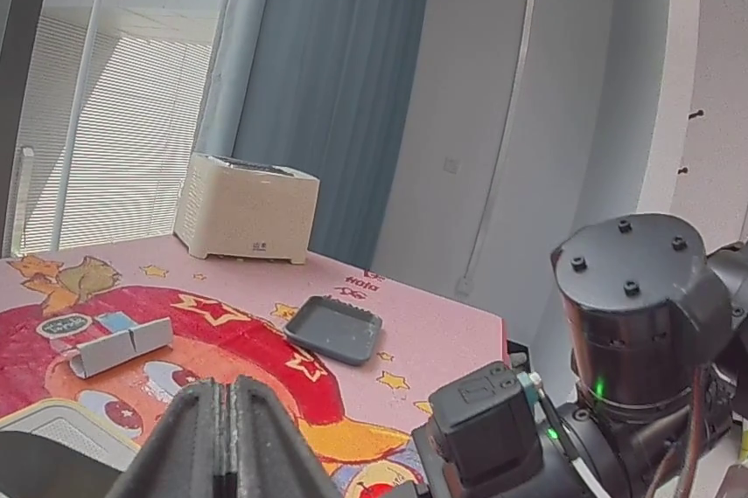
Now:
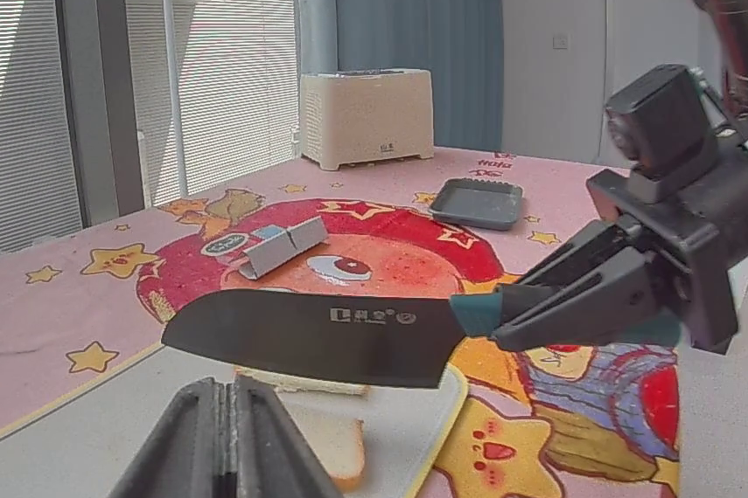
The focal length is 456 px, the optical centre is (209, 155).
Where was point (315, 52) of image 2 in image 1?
[215, 127]
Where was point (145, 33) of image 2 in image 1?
[53, 60]
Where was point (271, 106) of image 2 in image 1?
[160, 164]
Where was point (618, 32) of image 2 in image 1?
[507, 170]
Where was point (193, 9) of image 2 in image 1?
[116, 42]
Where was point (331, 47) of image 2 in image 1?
[231, 126]
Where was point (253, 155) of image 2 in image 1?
[129, 210]
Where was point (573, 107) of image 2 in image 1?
[449, 227]
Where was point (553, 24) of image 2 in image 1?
[449, 148]
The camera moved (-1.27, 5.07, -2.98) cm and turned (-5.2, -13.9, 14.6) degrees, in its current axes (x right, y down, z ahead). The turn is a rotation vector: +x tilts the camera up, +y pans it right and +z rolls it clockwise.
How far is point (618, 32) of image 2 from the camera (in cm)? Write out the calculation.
Same point in image 1: (507, 170)
Lens distortion: too large to triangulate
Estimated depth ≈ 198.9 cm
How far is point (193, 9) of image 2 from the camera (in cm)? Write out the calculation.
Same point in image 1: (116, 42)
Lens distortion: small
With the camera's turn undone = (116, 42) rotated by (5.2, 13.9, -14.6) degrees = (195, 14)
Disparity in y = 14 - 9 = 5 px, too small to triangulate
Estimated depth ≈ 115.8 cm
